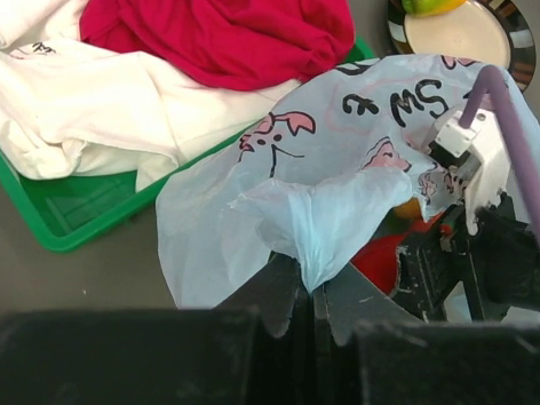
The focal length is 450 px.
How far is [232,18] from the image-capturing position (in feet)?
1.50

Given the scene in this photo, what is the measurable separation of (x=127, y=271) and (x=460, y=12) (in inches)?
21.29

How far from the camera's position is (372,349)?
3.4 centimetres

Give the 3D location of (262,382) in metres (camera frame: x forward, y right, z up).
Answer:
(0.043, -0.001, -0.017)

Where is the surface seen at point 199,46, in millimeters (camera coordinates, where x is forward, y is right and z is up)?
(447, -70, 157)

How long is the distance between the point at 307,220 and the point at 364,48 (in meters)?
0.42

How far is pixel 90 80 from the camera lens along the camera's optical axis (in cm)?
43.5

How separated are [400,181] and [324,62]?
1.198 ft

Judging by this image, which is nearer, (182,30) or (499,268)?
(499,268)

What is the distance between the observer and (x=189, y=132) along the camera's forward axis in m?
0.45

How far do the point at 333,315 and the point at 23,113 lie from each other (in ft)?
1.41

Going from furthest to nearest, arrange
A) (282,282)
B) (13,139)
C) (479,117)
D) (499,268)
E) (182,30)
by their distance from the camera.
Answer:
(182,30) → (13,139) → (499,268) → (479,117) → (282,282)

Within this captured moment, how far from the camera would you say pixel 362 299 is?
8.9cm

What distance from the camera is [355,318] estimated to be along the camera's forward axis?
0.261 ft

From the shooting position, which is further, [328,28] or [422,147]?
[328,28]

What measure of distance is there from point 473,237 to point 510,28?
18.17 inches

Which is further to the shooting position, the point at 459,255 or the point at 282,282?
the point at 459,255

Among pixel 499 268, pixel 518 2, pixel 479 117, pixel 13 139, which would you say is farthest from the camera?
pixel 518 2

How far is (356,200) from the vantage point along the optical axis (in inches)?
4.53

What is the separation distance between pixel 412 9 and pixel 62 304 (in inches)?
20.18

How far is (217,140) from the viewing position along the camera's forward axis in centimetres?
45.1

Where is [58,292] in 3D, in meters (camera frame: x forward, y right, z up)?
(0.415, -0.186, -0.079)

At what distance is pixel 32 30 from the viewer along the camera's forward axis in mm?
434
